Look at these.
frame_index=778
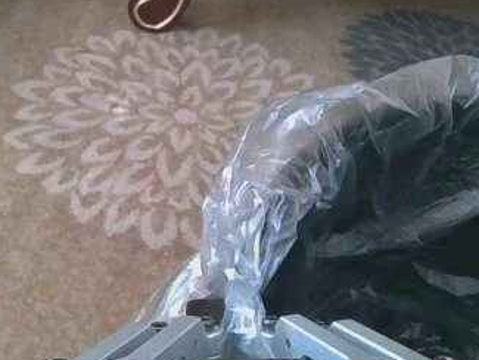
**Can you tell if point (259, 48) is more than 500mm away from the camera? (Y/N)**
Y.

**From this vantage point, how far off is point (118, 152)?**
707mm.

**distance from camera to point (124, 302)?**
567mm.

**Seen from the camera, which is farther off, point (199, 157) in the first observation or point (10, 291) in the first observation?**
Point (199, 157) in the first observation.

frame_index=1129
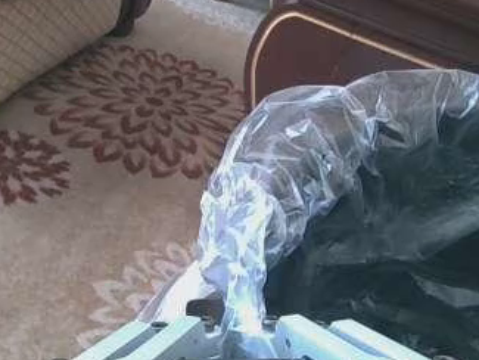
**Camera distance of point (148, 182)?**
1063mm.

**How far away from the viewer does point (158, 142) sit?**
1188mm.

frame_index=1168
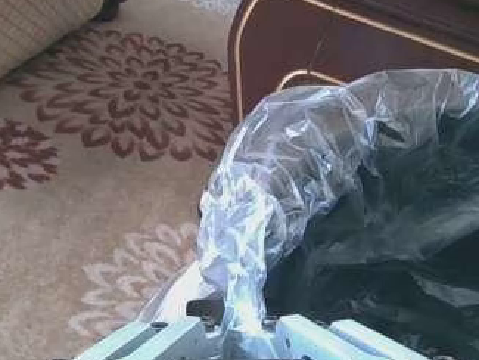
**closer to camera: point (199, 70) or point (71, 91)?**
Point (71, 91).

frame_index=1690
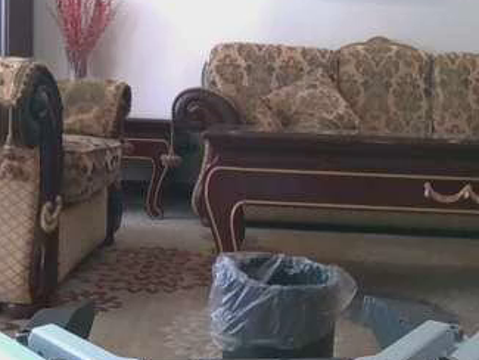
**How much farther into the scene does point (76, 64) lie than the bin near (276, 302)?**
2464mm.

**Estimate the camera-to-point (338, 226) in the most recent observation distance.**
2850mm.

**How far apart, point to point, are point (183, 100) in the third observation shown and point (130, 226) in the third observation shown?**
462mm.

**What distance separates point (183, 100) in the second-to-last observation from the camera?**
1308mm.

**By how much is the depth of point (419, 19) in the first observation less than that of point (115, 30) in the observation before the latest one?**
423mm.

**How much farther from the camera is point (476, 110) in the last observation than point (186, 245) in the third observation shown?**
2406mm.

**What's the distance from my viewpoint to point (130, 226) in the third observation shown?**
924mm.

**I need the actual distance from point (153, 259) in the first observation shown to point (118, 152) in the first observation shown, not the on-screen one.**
163mm.

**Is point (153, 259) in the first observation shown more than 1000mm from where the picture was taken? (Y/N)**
N.

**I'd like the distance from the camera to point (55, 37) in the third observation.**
1239mm.

